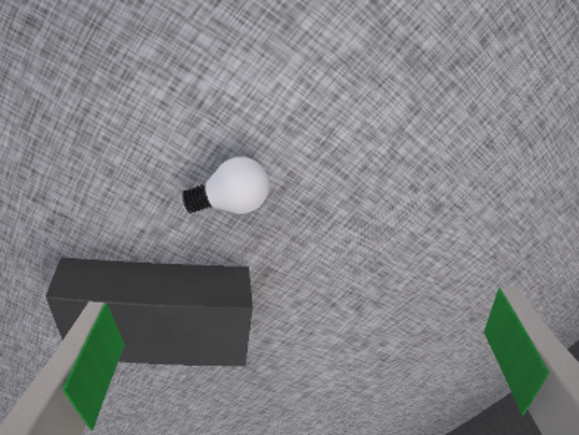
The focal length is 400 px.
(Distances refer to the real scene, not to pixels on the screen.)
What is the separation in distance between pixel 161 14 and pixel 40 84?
0.077 m

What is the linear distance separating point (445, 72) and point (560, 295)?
316 millimetres

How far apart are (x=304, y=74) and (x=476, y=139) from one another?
0.398 feet

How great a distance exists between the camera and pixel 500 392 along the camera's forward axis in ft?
1.637

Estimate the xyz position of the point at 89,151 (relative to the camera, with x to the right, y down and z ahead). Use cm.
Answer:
(-11.3, -3.7, 20.5)

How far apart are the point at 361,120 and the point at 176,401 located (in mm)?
328

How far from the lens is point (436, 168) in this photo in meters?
0.245

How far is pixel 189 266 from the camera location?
26.2cm

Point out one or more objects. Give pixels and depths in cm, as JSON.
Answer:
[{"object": "box", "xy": [161, 308], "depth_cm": 23.2}, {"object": "bulb", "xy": [230, 188], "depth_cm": 20.1}]

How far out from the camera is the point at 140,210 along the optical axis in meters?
0.233

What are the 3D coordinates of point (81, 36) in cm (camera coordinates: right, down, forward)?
(-10.4, -9.0, 16.8)

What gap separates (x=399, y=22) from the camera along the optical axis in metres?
0.187

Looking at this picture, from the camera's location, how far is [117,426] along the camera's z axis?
15.71 inches

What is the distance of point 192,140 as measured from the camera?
0.212 m

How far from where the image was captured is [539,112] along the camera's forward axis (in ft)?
0.752

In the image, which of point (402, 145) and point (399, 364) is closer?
point (402, 145)
